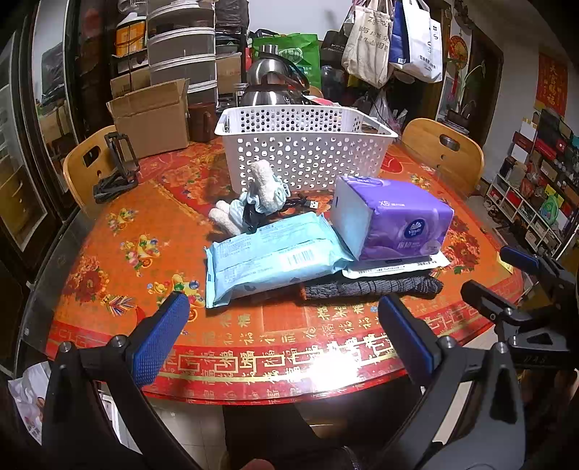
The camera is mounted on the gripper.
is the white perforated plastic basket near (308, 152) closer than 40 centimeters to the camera Yes
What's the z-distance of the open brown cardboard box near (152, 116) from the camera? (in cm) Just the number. 46.0
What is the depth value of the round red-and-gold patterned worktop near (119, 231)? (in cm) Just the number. 31.2
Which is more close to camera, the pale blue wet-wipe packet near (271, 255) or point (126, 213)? pale blue wet-wipe packet near (271, 255)
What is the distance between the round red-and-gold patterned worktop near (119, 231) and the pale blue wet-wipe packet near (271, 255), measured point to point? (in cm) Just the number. 28.9
